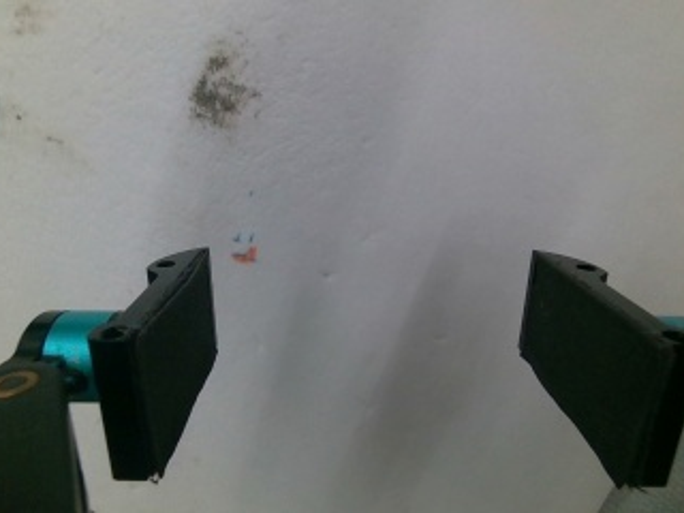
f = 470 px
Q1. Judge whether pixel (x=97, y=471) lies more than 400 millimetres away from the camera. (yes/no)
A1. No.

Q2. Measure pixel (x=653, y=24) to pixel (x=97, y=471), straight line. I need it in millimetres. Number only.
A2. 248

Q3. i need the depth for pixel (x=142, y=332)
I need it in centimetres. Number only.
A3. 6.9

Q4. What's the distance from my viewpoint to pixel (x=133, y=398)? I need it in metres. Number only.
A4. 0.068

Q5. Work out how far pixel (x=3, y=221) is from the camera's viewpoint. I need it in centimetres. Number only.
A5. 17.0

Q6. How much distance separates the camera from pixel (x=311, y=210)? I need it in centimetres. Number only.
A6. 15.3

